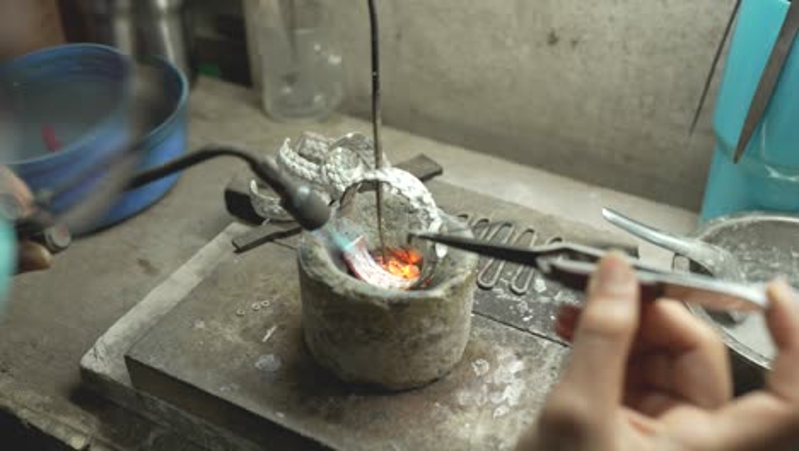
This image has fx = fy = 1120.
- Estimate how far the metal tongs at (584, 263) lies from the spot at (287, 332) in the physical scene. Use meters. Roughly is fine.
- 0.21 m
- Could you estimate how far the spot at (403, 363) is from the camera in meters? Roughly is fine.
- 0.58 m
- What distance is the spot at (236, 277) from the camera at in meters? Roughly is fine.
- 0.68 m
- I want to know how far the metal tongs is from the camera. Use meters. Roughly is fine.
- 0.50 m
- So how far away from us is the spot at (673, 378) in this picture in meters? Roughly is fine.
- 0.49 m
- Estimate the camera's range to the spot at (287, 332). Use meters. Roughly is fine.
- 0.64 m
- Tell me the distance between the spot at (673, 378) and the spot at (403, 363). Use meters. Roughly is fine.
- 0.15 m
